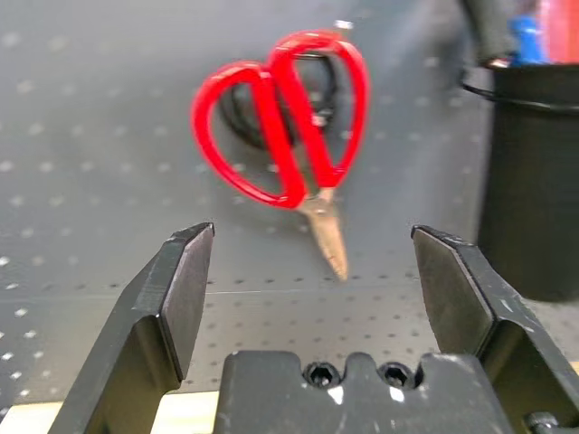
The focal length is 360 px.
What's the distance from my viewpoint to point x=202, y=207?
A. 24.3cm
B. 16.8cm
A. 24.3cm
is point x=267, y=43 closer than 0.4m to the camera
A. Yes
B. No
A. Yes
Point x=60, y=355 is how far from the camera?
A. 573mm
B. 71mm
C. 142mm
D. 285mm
D. 285mm
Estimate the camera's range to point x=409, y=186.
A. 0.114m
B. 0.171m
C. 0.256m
C. 0.256m
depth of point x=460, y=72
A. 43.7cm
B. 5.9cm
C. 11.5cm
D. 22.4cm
D. 22.4cm
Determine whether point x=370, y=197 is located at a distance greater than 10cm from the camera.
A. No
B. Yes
B. Yes
